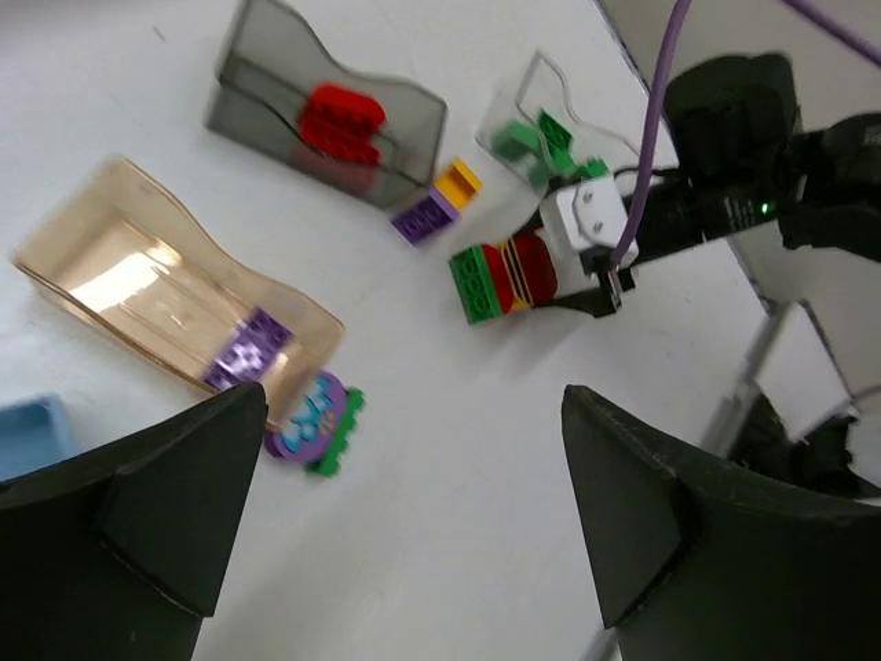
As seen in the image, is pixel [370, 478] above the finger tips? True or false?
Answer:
False.
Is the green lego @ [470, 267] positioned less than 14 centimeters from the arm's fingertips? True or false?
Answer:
False.
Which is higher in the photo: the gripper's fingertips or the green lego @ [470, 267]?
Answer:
The green lego @ [470, 267].
